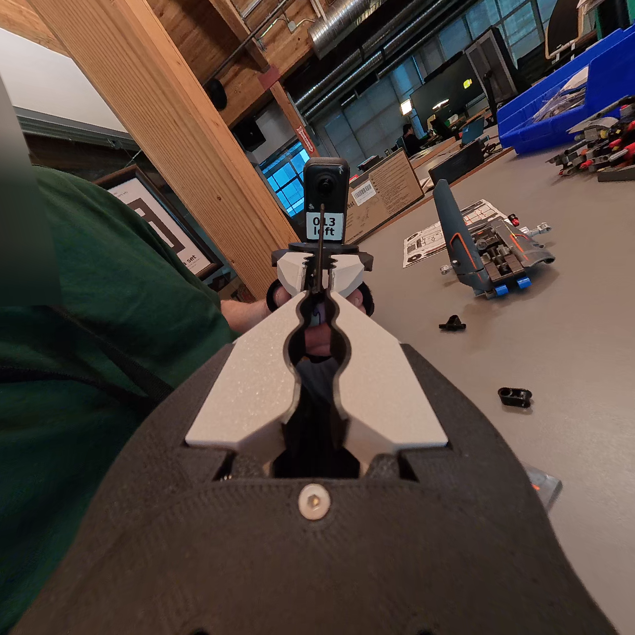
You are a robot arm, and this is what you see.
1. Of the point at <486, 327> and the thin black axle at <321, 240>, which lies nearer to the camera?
the thin black axle at <321, 240>
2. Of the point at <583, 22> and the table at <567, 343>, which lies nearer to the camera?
the table at <567, 343>
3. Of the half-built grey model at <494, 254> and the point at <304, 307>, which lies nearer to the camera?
the point at <304, 307>
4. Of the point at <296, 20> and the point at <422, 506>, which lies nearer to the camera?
the point at <422, 506>
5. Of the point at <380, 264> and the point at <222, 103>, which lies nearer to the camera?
the point at <380, 264>
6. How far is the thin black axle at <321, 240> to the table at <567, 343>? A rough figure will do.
7 inches
